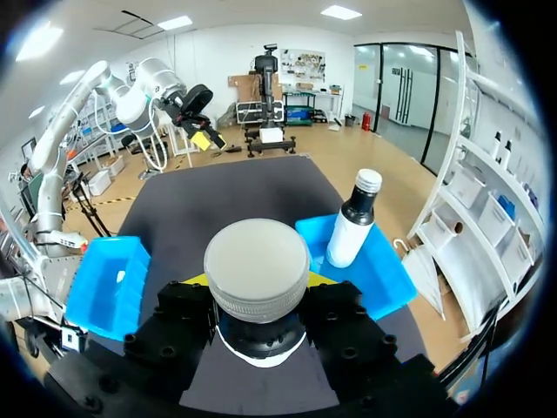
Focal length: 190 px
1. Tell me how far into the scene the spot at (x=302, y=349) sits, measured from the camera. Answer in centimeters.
22 cm
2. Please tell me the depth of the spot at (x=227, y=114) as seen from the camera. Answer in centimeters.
362 cm
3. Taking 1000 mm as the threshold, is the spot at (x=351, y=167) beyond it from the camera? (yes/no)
yes
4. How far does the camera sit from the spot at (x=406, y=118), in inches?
103 in
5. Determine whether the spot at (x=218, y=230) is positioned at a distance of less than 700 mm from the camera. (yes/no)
yes
